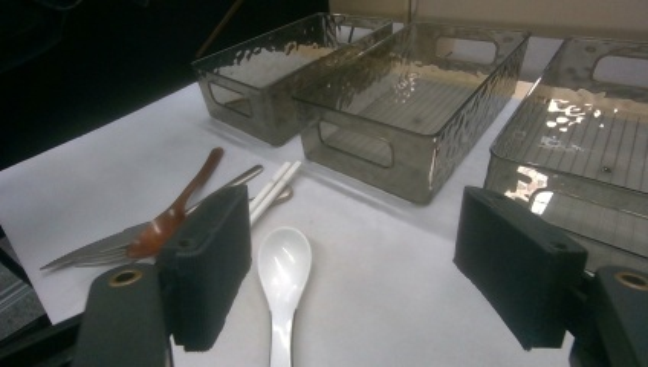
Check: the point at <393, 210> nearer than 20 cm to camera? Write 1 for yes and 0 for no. 0
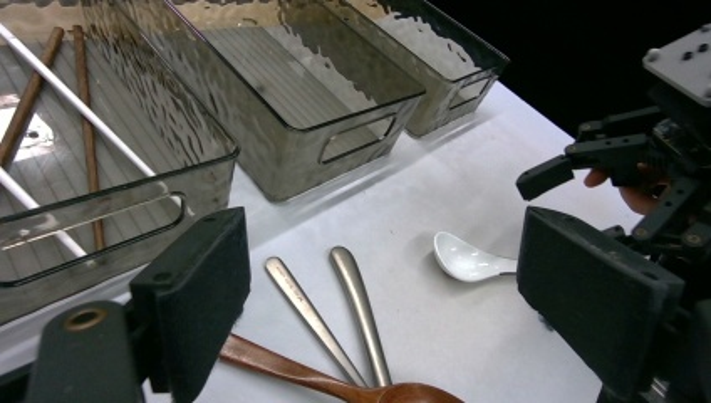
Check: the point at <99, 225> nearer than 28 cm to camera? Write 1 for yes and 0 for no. 1
